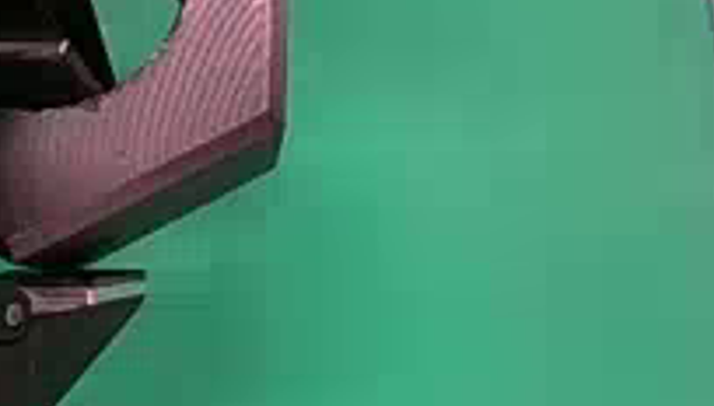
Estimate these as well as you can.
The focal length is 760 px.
<question>Along the viewing direction, how far away is the surface at (488, 253)?
A. 19.2cm B. 32.3cm</question>
<answer>B</answer>
<question>Along the viewing direction, how far away is the surface at (491, 376)?
A. 30.9cm B. 95.3cm C. 54.2cm D. 17.6cm</question>
<answer>A</answer>
<question>Along the viewing direction, how far away is the surface at (670, 5)?
A. 375.0cm B. 44.5cm C. 184.3cm D. 90.5cm</question>
<answer>B</answer>
<question>Along the viewing direction, how far away is the surface at (365, 152)?
A. 30.1cm B. 67.0cm C. 44.9cm</question>
<answer>A</answer>
<question>Along the viewing direction, how far away is the surface at (698, 267)?
A. 85.3cm B. 40.1cm</question>
<answer>B</answer>
<question>Along the viewing direction, how far away is the surface at (369, 397)?
A. 27.8cm B. 17.7cm C. 11.3cm D. 43.7cm</question>
<answer>A</answer>
<question>Give the depth of the surface at (687, 348) relative to the camera.
A. 38.1cm B. 22.5cm C. 64.5cm</question>
<answer>A</answer>
